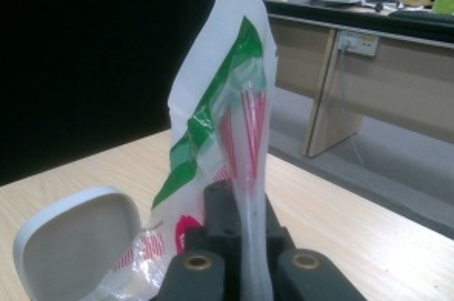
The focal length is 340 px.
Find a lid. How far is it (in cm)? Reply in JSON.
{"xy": [74, 240], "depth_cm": 18.8}
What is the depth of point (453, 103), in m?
1.382
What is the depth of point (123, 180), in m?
0.514
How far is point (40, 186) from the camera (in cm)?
49.2
